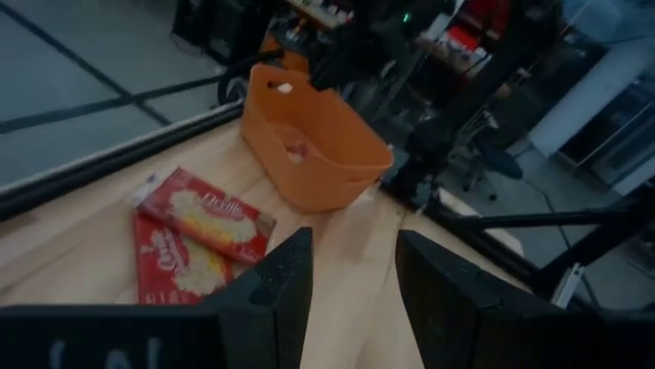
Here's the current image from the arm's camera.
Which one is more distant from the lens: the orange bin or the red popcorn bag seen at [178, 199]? orange bin
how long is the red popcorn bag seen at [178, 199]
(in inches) 6.6
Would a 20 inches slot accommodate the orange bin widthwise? yes
